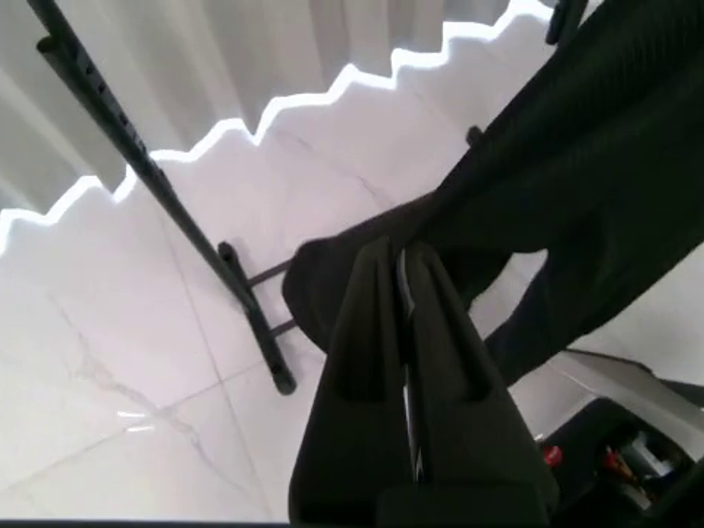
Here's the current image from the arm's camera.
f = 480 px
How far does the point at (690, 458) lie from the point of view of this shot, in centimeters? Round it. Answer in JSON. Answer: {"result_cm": 71}
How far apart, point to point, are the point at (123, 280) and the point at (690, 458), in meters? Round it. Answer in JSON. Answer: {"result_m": 1.17}
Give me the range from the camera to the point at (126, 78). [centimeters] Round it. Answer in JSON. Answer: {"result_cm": 117}
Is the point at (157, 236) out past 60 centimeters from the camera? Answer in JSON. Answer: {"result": true}
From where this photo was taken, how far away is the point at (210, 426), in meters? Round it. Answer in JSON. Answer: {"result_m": 0.99}
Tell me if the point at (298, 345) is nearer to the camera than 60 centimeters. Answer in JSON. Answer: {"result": false}
